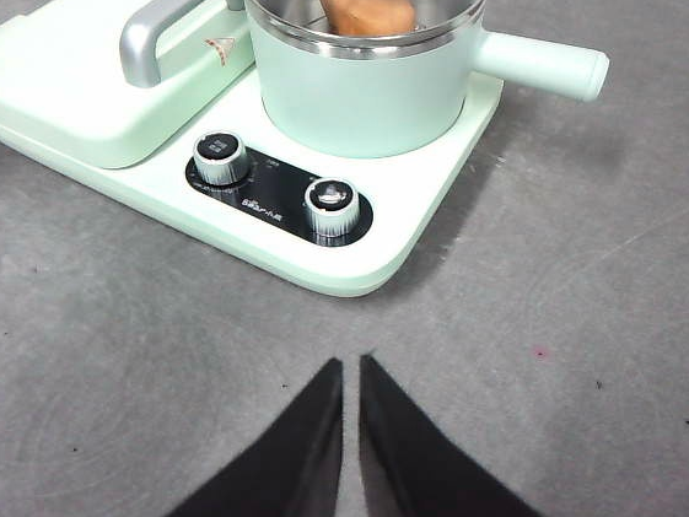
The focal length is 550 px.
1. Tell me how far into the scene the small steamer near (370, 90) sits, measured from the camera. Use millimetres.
about 334 mm
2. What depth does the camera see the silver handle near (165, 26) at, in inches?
about 14.2 in
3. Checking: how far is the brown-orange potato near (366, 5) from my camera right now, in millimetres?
about 351 mm
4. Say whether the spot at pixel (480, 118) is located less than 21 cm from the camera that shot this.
no
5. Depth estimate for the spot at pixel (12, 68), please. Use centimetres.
about 38.7 cm
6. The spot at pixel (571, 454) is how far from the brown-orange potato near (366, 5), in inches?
about 11.7 in
